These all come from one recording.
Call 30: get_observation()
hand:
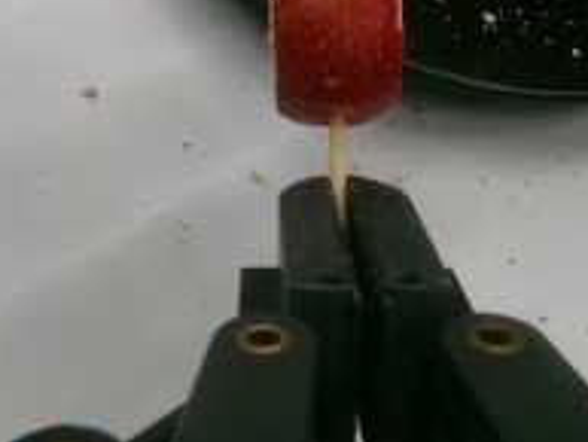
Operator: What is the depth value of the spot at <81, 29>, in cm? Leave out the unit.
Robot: 19.7
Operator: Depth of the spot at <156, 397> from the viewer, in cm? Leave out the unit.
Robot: 13.9
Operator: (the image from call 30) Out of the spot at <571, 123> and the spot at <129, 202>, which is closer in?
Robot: spot at <129, 202>
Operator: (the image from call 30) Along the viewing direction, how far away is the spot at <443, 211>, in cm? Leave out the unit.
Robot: 18.1
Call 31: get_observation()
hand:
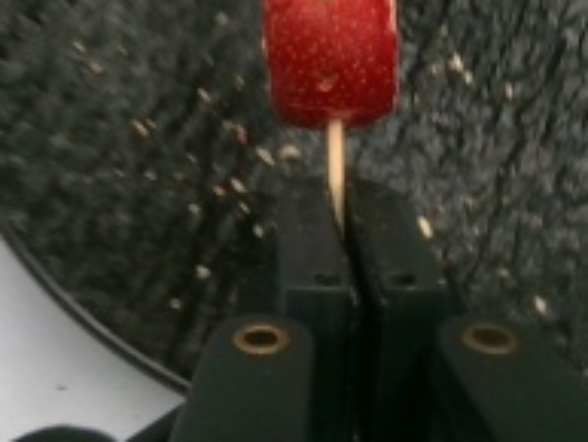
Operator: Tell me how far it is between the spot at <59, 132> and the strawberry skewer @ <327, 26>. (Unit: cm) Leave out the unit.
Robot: 7.3
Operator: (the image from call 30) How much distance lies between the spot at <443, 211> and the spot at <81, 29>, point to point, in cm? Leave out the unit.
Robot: 12.0
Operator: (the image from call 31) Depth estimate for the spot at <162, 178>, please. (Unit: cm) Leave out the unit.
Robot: 14.2
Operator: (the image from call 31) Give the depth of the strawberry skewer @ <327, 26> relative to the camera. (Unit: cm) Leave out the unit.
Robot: 8.9
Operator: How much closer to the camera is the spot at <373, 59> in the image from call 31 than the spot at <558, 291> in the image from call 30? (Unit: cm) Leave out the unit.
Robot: 8.0
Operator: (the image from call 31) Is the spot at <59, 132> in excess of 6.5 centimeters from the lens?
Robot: yep
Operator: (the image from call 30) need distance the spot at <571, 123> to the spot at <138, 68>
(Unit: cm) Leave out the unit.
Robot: 13.4
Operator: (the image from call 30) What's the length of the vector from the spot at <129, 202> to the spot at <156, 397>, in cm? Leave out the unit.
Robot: 5.0
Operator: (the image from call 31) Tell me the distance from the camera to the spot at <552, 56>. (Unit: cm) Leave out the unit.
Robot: 17.4
